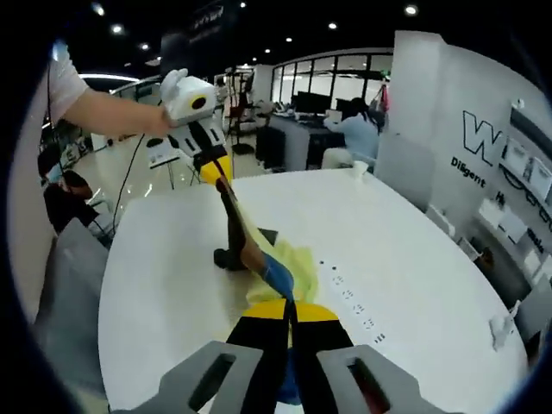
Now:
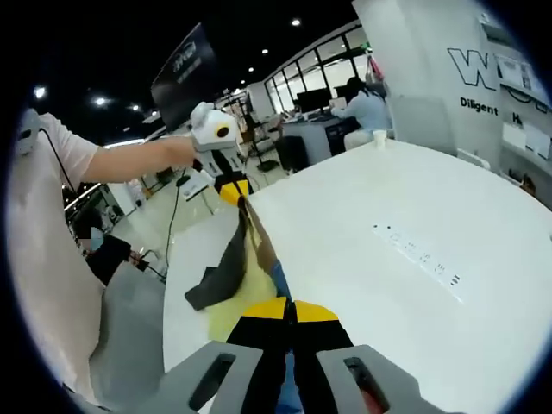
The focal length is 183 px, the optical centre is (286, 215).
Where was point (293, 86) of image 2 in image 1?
[299, 82]
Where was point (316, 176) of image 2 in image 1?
[282, 186]
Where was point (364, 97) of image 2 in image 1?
[361, 119]
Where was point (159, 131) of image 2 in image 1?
[155, 77]
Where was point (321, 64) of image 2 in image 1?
[335, 72]
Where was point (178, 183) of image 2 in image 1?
[150, 143]
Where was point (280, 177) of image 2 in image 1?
[250, 166]
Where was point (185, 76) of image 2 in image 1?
[198, 38]
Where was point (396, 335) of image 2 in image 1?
hidden
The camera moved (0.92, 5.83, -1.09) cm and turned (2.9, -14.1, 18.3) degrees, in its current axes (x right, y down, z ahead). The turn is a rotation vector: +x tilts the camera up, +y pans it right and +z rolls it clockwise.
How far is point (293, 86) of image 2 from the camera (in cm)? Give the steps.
Match in image 1: (299, 82)
Lens distortion: too large to triangulate
Estimated depth ≈ 448.3 cm
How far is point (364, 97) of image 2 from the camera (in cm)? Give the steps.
Match in image 1: (361, 119)
Lens distortion: too large to triangulate
Estimated depth ≈ 148.8 cm
